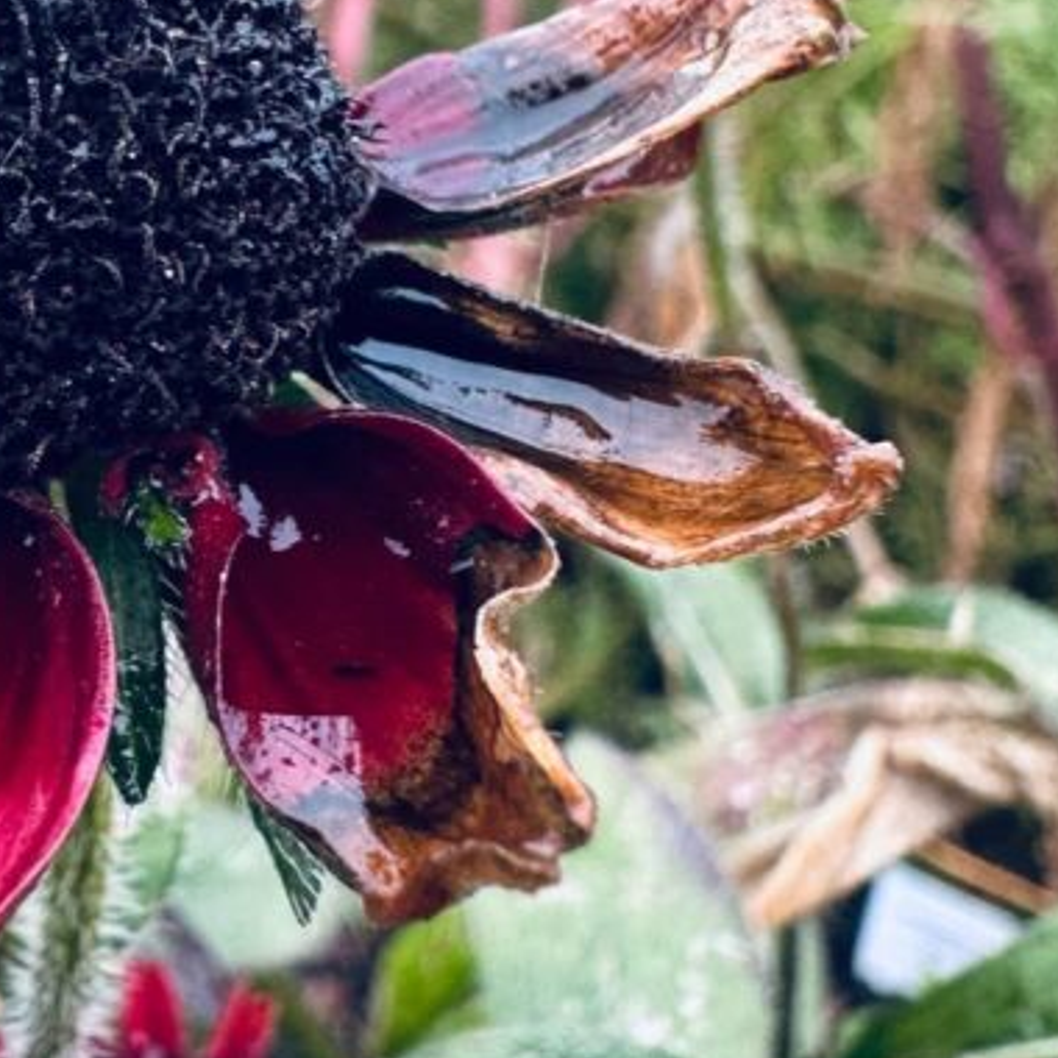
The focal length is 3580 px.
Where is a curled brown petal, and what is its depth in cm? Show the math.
Location: (605, 424)
Endpoints: (338, 321), (861, 516)
Apparent size = sqrt((861 - 338)**2 + (516 - 321)**2) = 558 px
Actual size ~ 1.7 cm
Depth = focal length * actual size / apparent size = 3580 * 1.7 / 558 = 10.9 cm
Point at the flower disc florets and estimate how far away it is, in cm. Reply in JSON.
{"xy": [20, 109], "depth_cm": 10.2}
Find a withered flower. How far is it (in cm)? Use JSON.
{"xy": [18, 327], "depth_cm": 10.2}
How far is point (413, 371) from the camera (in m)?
0.110
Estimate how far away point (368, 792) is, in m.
0.098
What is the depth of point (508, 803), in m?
0.096
